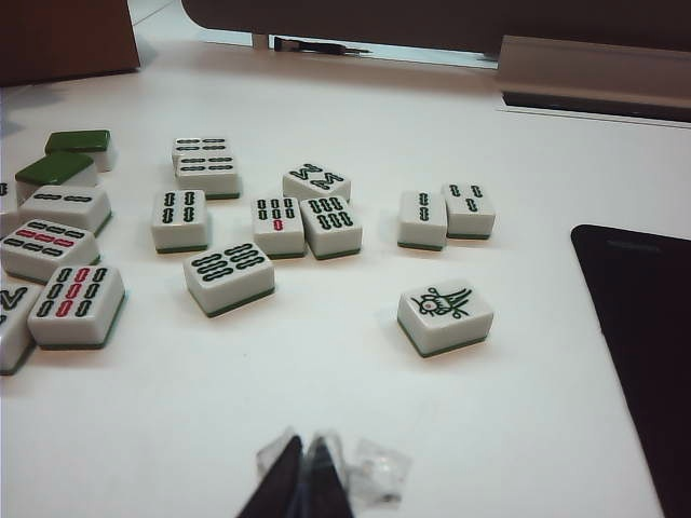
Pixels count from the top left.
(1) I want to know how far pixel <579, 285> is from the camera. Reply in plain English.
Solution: The image puts pixel <579, 285> at a depth of 32.7 cm.
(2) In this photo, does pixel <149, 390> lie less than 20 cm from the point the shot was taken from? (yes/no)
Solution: no
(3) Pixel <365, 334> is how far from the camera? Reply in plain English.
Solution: The camera sees pixel <365, 334> at a depth of 27.9 cm.
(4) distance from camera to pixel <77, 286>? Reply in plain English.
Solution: By my estimate, pixel <77, 286> is 26.3 cm from the camera.
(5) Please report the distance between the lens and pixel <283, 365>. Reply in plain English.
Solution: Relative to the camera, pixel <283, 365> sits at a depth of 25.7 cm.
